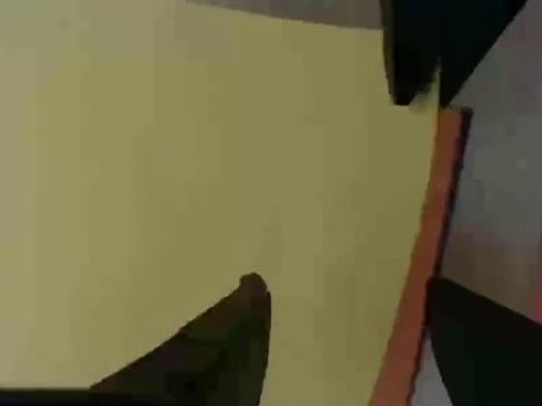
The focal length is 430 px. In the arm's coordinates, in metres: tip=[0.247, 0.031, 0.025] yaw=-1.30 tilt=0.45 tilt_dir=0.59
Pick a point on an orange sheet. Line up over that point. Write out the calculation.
Orange sheet: pixel (411, 326)
Spot straight below the gripper: (350, 291)
Offset right in the picture ≈ 0.018 m
Offset up in the picture ≈ -0.010 m
Picture right, in the arm's axes = (cos(yaw), sin(yaw)) = (cos(-1.30), sin(-1.30)) = (0.267, -0.964)
Picture up, in the arm's axes = (-sin(yaw), cos(yaw)) = (0.964, 0.267)
Move = offset right × picture right + offset up × picture up = 0.018 × (0.267, -0.964) + (-0.010) × (0.964, 0.267) = (-0.005, -0.020) m
Target = tip + move = (0.247, 0.031) + (-0.005, -0.020) = (0.242, 0.011) m
Length of the move = √((-0.005)² + (-0.020)²) = 0.021 m
Lined up to begin with (within 0.02 m)? 0.021 ≥ 0.02, so no
